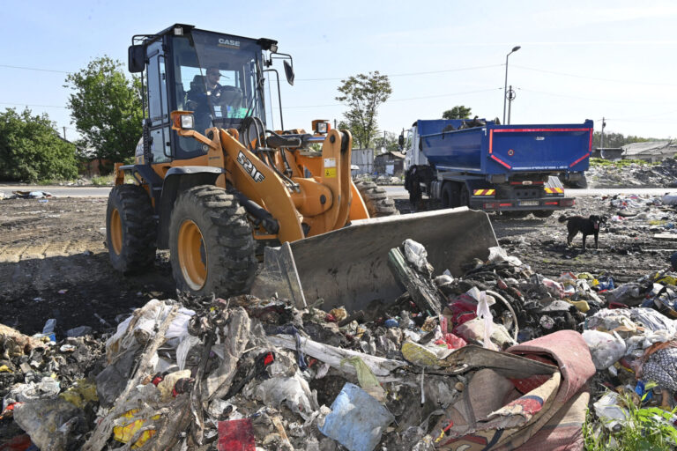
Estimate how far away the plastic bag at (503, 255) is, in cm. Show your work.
Opposite edges: (487, 258), (522, 263)
True span ≈ 36.3 cm
Apparent span = √((522 - 487)² + (263 - 258)²) = 35 px
Focal length ≈ 480 px
Depth = focal length × true span / apparent span = 480 × 36.3 / 35 = 497.8 cm
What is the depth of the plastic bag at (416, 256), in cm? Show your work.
Opposite edges: (406, 239), (423, 271)
True span ≈ 32.9 cm
Apparent span = √((423 - 406)² + (271 - 239)²) = 36 px
Depth = focal length × true span / apparent span = 480 × 32.9 / 36 = 438.7 cm
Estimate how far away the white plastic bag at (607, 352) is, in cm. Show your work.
Opposite edges: (586, 344), (626, 344)
True span ≈ 26.0 cm
Apparent span = 626 - 586 = 40 px
Depth = focal length × true span / apparent span = 480 × 26.0 / 40 = 312.0 cm
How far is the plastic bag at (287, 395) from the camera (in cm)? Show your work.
Opposite edges: (258, 385), (318, 407)
True span ≈ 36.6 cm
Apparent span = √((318 - 258)² + (407 - 385)²) = 64 px
Depth = focal length × true span / apparent span = 480 × 36.6 / 64 = 274.5 cm
